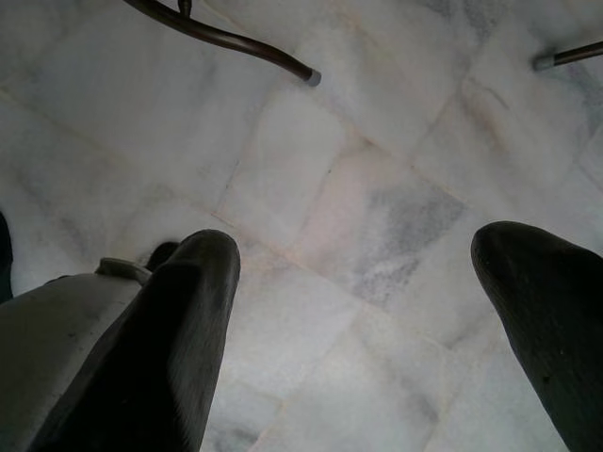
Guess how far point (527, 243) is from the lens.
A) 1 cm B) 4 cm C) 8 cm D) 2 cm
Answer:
C
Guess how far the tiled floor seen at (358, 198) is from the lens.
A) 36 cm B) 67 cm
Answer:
B
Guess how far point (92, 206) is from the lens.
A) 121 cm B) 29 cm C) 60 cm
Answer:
C
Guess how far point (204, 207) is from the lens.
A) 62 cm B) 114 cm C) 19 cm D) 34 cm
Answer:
A
